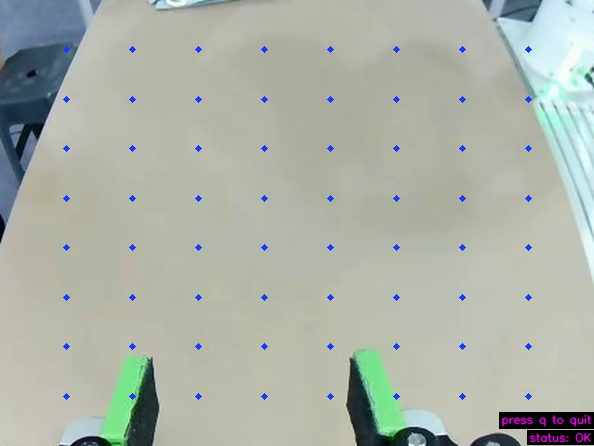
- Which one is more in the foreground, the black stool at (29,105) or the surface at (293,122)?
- The surface at (293,122)
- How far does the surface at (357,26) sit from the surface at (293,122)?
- 8.3 inches
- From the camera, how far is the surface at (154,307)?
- 16.0 inches
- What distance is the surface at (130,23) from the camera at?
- 25.2 inches
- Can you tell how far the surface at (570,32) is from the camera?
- 28.5 inches
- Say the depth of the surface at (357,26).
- 25.3 inches
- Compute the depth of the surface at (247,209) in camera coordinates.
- 18.4 inches
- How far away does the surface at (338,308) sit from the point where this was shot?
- 16.4 inches
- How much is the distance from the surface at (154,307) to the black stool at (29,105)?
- 44.0 inches
